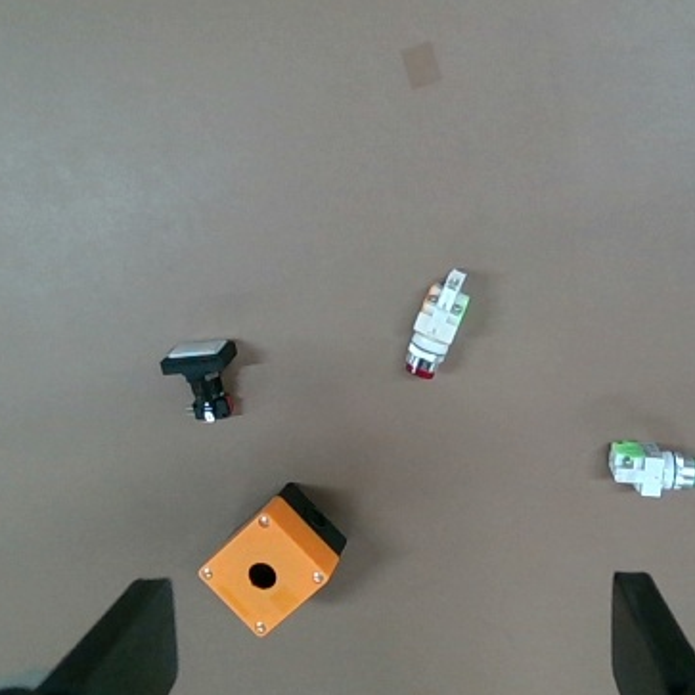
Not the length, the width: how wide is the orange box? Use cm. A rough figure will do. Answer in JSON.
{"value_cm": 10}
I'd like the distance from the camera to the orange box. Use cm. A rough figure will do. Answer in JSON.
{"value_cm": 56}
